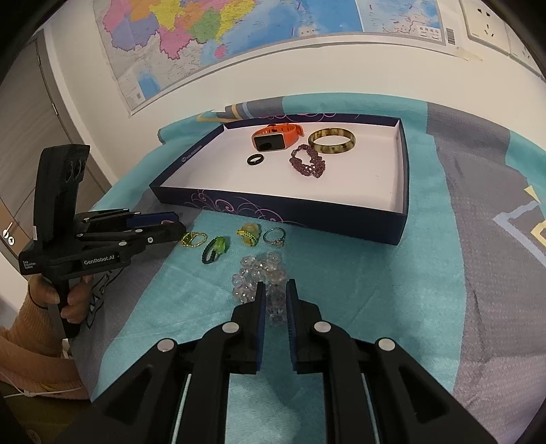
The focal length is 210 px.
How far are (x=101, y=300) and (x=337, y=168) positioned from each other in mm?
312

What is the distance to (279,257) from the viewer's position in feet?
0.509

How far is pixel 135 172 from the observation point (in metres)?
0.420

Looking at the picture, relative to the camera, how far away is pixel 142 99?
47.4 cm

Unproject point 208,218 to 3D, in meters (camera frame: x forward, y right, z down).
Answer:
(0.212, -0.069, -0.019)

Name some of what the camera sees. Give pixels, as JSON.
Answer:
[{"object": "coloured map", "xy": [212, 30]}]

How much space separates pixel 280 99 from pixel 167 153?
290 millimetres

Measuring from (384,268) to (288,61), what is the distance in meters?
0.367

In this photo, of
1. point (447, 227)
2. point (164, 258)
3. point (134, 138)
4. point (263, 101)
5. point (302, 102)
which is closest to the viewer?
point (447, 227)

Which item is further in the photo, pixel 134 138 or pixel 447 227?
pixel 134 138

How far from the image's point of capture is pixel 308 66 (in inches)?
10.61

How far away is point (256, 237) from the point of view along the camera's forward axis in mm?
171

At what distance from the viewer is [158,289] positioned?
0.548ft

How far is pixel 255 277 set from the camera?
0.142 m

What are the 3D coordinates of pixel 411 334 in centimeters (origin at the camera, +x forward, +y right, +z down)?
(9.4, 8.0, 5.8)

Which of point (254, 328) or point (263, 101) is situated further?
point (263, 101)

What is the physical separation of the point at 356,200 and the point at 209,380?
0.171 metres

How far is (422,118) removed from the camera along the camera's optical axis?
227 millimetres
